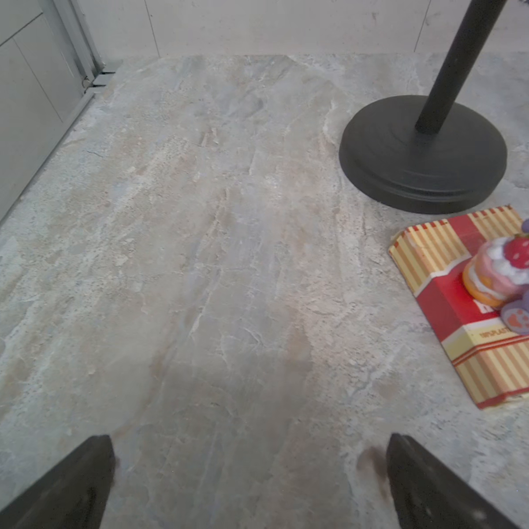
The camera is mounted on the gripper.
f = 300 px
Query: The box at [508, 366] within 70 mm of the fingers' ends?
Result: no
